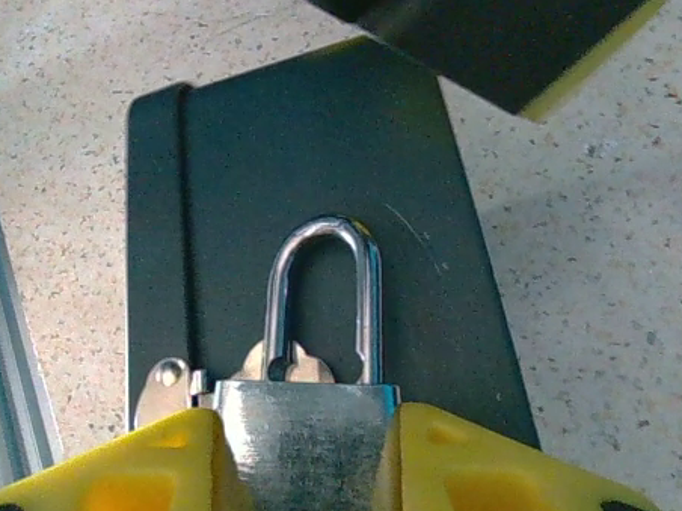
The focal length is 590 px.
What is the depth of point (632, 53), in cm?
23.2
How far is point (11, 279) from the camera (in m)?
0.340
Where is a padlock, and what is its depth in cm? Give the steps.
Position in the image: (308, 440)
Endpoints: (216, 384), (399, 398)
Apparent size = √((399 − 216)² + (398 − 384)²) = 184 px
True size ≈ 2.7 cm
Depth = focal length × true size / apparent size = 590 × 2.7 / 184 = 8.7 cm
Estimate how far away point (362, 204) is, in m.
0.124
